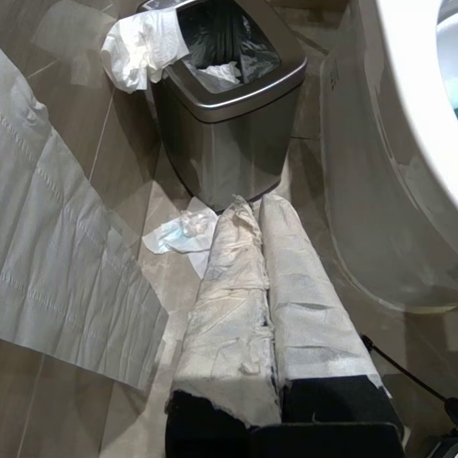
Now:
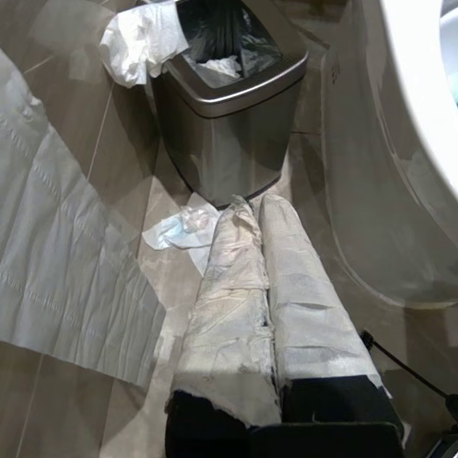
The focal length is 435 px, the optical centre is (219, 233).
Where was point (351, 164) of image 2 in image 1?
[350, 168]
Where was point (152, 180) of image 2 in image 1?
[152, 184]
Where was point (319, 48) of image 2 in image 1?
[318, 54]
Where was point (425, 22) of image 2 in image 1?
[422, 28]
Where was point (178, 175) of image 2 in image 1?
[177, 180]
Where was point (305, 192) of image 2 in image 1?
[305, 197]
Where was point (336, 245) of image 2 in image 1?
[335, 249]
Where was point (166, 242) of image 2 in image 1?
[166, 246]
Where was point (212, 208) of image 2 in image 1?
[211, 213]
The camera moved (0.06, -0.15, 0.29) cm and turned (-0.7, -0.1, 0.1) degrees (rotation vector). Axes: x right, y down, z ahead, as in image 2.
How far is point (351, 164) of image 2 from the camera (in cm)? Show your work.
In image 1: (350, 168)
Lens distortion: small
Corrected for the turn = (350, 168) rotated by (0.7, 0.1, -0.1) degrees = (351, 162)
Disparity in y = 162 - 164 = -2 px, too small to triangulate
Estimated depth: about 66.5 cm
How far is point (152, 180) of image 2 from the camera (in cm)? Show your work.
In image 1: (152, 184)
Lens distortion: small
Corrected for the turn = (152, 184) rotated by (0.7, 0.1, -0.1) degrees = (153, 179)
Disparity in x = 153 - 152 = 1 px, too small to triangulate
Estimated depth: about 84.0 cm
